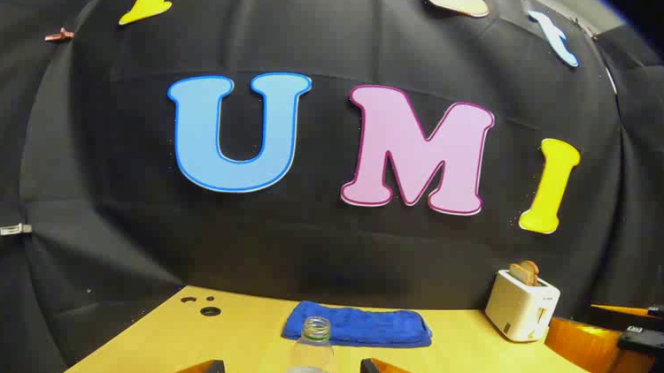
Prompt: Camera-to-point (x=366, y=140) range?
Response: ~649 millimeters.

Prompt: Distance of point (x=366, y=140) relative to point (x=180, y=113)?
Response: ~455 millimeters.

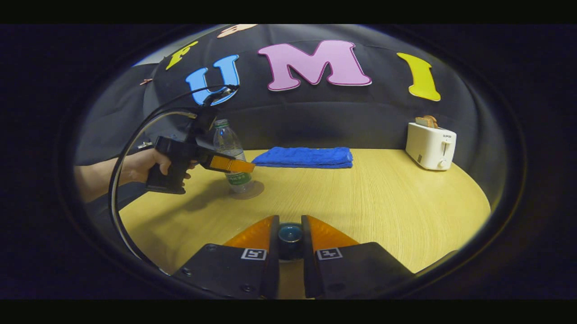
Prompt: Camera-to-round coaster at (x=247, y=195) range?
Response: ~369 millimeters.

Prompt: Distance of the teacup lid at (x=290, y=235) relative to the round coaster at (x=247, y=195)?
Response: ~284 millimeters.

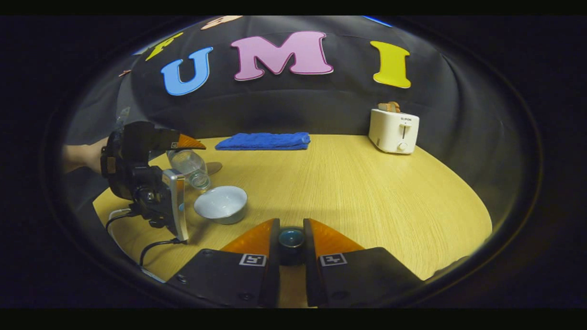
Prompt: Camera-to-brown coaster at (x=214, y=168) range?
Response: ~436 millimeters.

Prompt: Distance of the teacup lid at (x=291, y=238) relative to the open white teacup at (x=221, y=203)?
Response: ~194 millimeters.

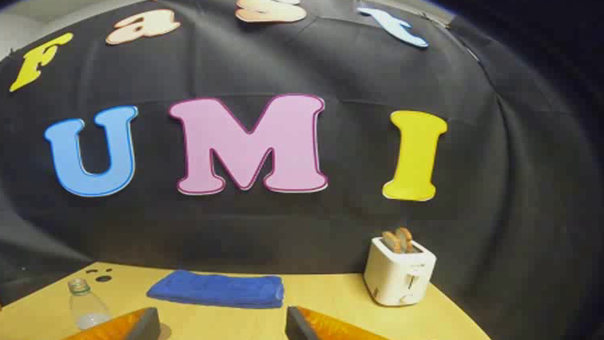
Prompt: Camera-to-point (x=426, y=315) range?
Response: ~534 millimeters.

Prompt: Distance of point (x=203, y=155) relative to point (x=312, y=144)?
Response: ~290 millimeters.

